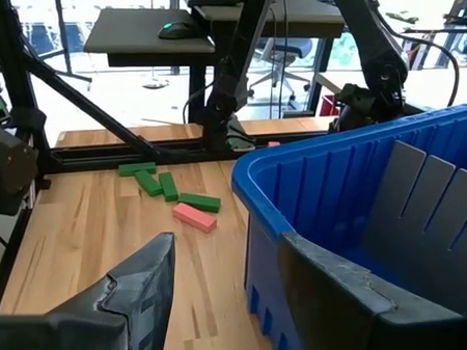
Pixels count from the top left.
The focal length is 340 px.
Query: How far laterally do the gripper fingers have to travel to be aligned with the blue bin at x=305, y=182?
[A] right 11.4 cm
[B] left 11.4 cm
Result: A
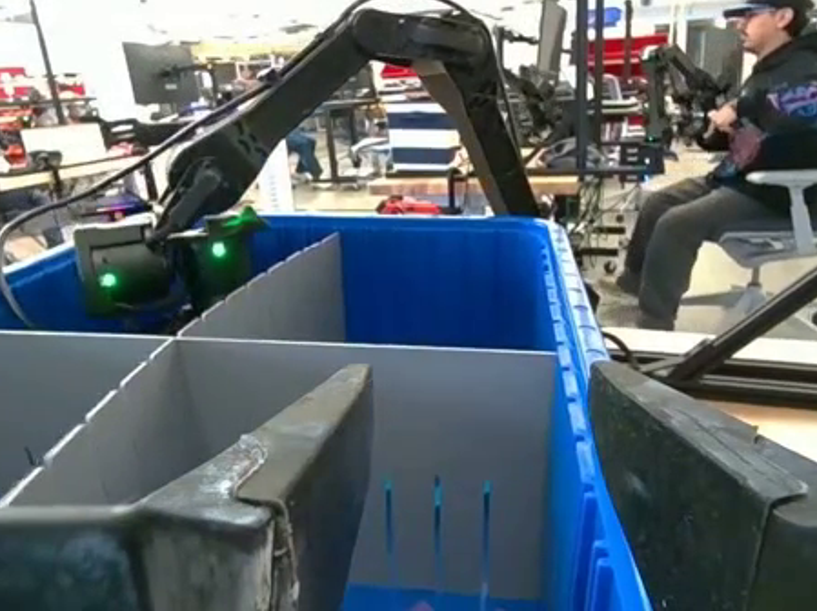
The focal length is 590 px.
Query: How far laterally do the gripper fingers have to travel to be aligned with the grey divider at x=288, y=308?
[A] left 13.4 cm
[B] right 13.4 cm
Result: A
